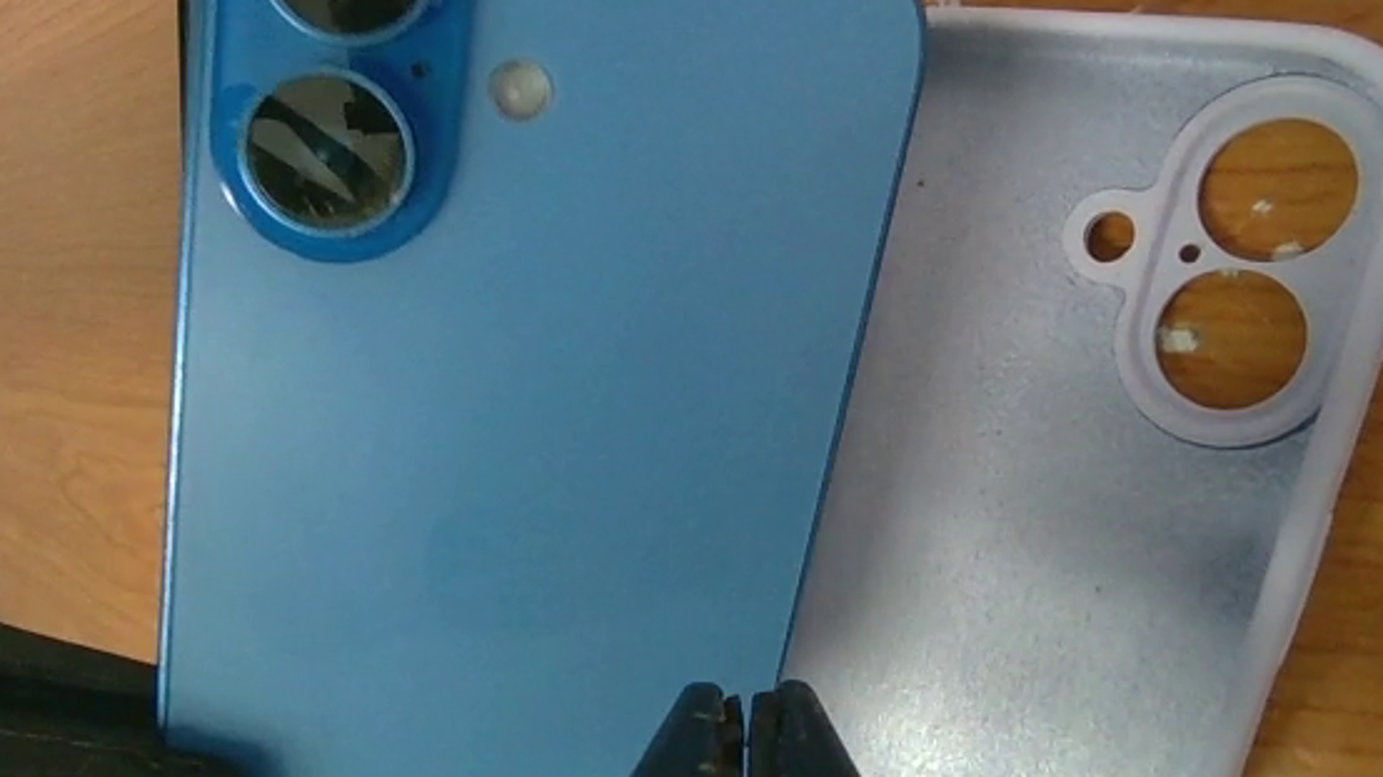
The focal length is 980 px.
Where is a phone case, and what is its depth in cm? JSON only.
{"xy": [1067, 555], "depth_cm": 12.7}
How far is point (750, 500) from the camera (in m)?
0.111
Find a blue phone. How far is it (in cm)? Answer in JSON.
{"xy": [550, 123], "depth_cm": 9.7}
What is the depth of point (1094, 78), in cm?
12.5
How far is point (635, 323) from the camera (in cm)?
10.4
